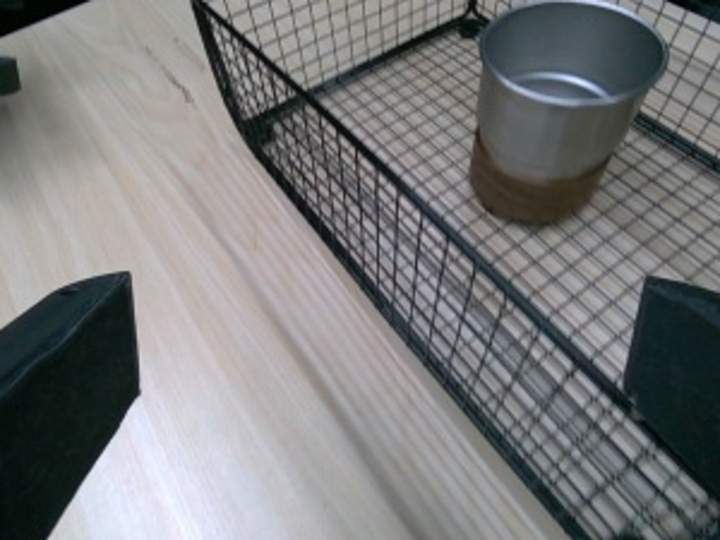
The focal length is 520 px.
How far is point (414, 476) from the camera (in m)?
0.22
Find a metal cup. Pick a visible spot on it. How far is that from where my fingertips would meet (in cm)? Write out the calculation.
Where the fingertips would meet: pixel (369, 282), depth ≈ 11.2 cm
Metal cup: pixel (574, 54), depth ≈ 27.0 cm
Forward = object depth - fingertip depth = 27.0 - 11.2 = 15.8 cm
Right of the fingertips ≈ 12.0 cm
Down from the fingertips ≈ -10.9 cm
Total distance = √(forward² + right² + down²) = √(15.8² + 12.0² + (-10.9)²) = 22.6 cm
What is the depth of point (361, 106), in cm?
36.0
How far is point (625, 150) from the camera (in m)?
0.31
